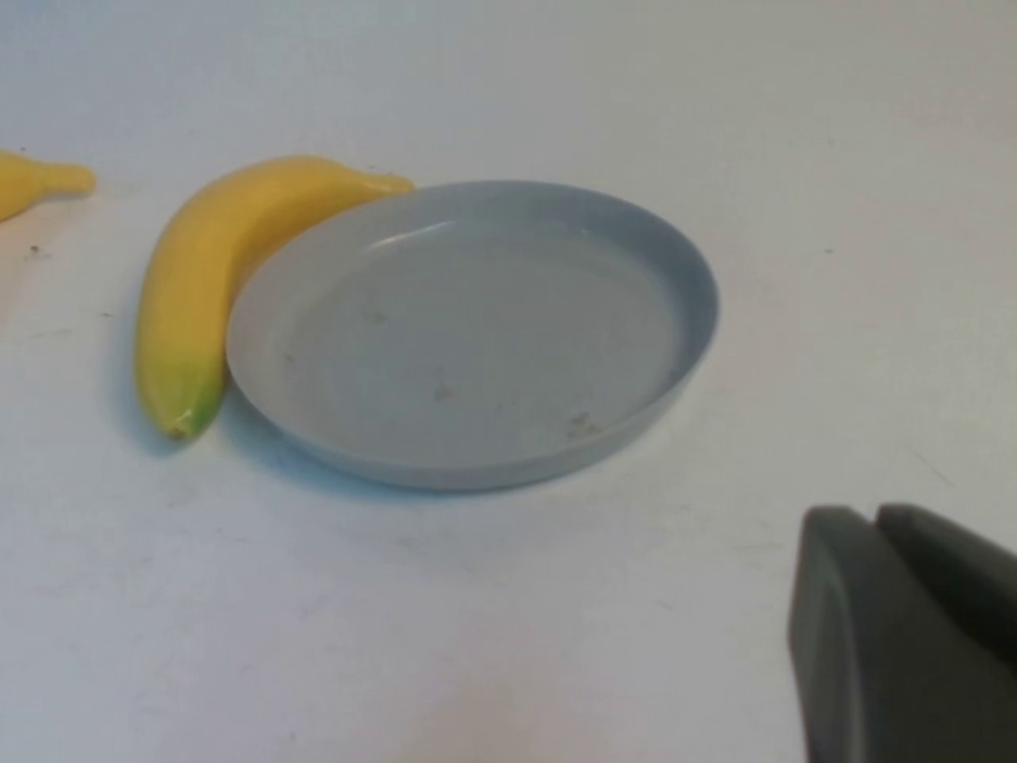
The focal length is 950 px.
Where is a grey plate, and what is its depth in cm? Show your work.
Position in the image: (467, 334)
Endpoints: (229, 335), (711, 335)
Span in the image = 711 - 229 = 482 px
True span ≈ 17.7 cm
Distance = focal length * true span / span in the image = 950 * 17.7 / 482 = 34.9 cm
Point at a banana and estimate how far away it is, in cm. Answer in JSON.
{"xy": [266, 202], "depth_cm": 40.7}
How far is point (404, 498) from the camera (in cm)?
30.9
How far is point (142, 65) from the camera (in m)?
0.606
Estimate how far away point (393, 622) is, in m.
0.272
